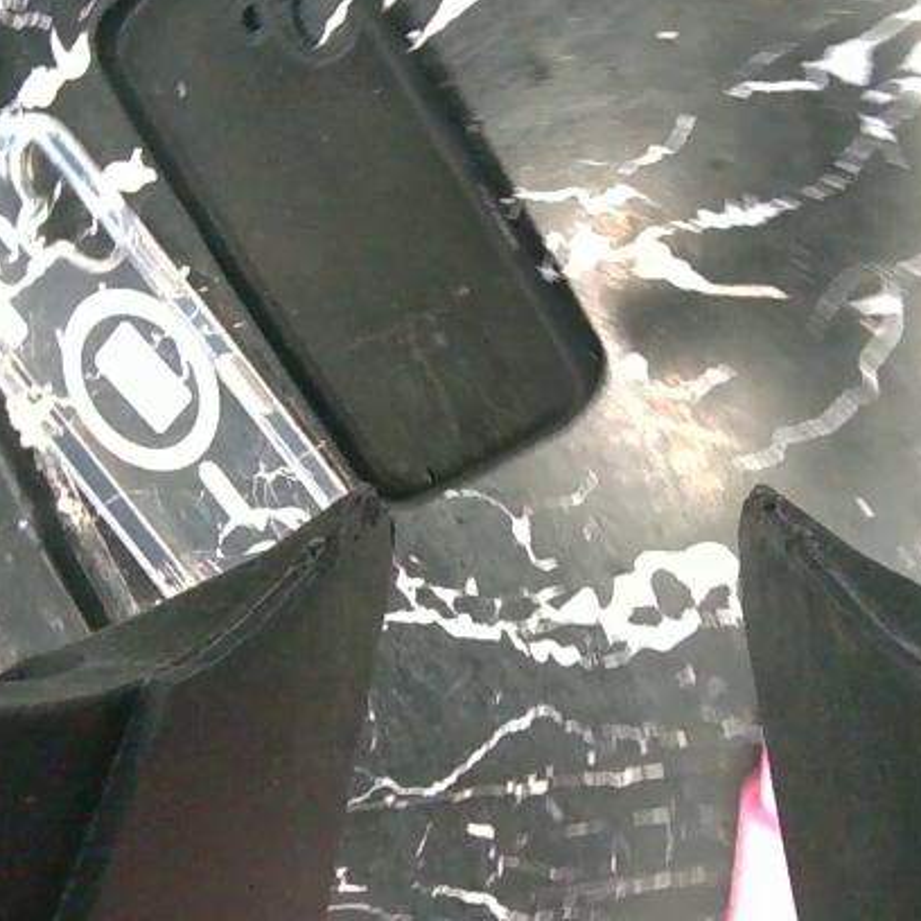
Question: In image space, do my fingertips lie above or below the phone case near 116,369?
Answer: Below

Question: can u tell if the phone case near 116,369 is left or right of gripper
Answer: Left

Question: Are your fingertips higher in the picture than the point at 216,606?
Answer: Yes

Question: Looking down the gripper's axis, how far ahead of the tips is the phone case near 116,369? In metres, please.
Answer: Approx. 0.095 m

